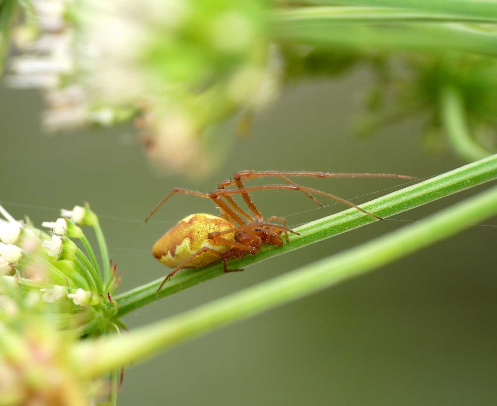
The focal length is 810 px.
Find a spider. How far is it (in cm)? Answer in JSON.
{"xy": [236, 222], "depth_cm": 5.8}
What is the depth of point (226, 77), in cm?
5.7
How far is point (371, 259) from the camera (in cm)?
3.4
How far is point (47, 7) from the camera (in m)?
0.057
